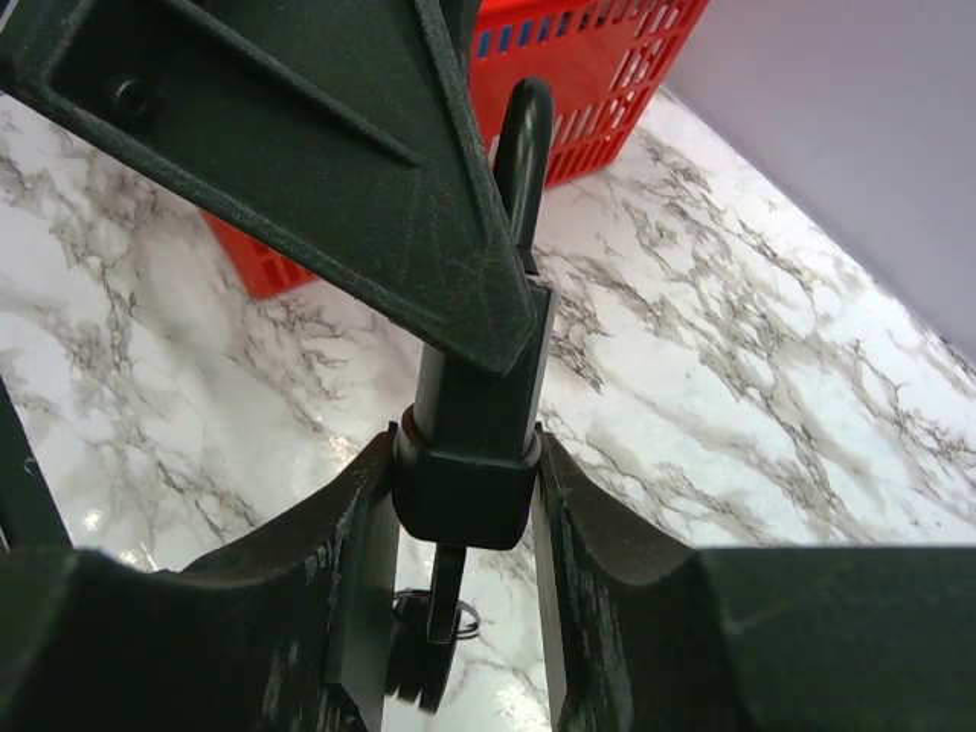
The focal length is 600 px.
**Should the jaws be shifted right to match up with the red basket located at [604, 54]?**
yes

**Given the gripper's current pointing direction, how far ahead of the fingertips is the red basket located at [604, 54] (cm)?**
Roughly 37.9 cm.

